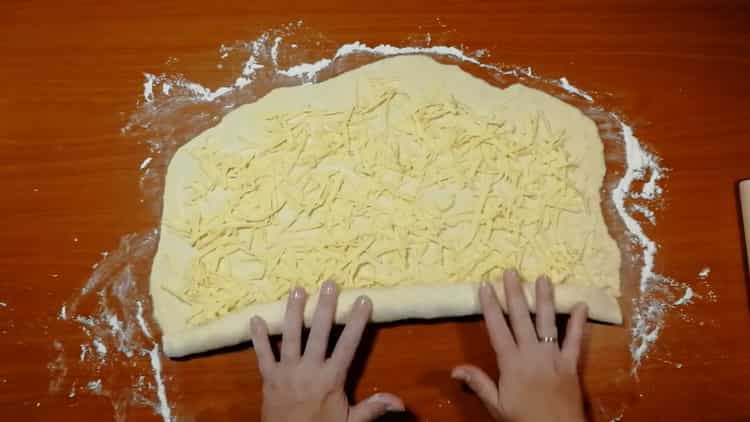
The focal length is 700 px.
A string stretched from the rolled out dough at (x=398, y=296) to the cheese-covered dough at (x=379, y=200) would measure 94 millimeters.
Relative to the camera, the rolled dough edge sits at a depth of 656 millimeters.
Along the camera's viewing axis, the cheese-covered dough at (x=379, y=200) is 674 millimeters out.
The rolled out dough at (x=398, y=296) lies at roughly 655 millimeters from the camera.
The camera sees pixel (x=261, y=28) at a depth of 748 millimeters.
